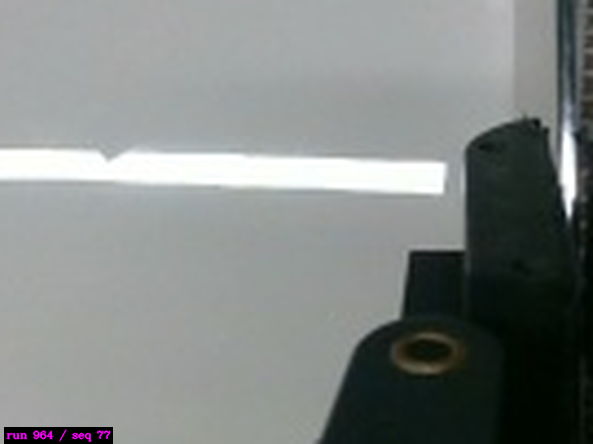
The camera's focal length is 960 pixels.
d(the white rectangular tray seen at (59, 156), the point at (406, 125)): 5.1 cm.
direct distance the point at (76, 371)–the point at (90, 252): 1.7 cm.
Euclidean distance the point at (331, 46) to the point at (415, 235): 3.6 cm.
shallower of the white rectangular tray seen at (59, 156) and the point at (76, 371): The point at (76, 371).
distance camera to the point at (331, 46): 13.8 cm.
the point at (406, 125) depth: 12.6 cm.
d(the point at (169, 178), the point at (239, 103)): 1.4 cm.
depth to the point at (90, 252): 13.2 cm.
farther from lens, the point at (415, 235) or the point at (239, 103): The point at (239, 103).
